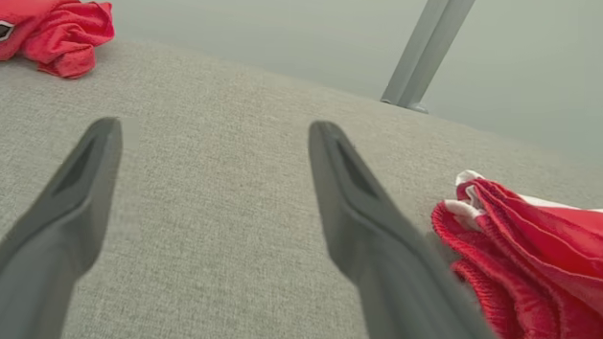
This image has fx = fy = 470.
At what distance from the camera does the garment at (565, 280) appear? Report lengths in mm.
252 mm

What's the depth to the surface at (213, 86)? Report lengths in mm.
406 mm

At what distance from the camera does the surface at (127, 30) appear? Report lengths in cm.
73.2 cm

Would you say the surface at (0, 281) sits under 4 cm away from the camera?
no

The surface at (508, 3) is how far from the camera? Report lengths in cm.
76.7 cm

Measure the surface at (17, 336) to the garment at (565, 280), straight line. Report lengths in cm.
25.0 cm

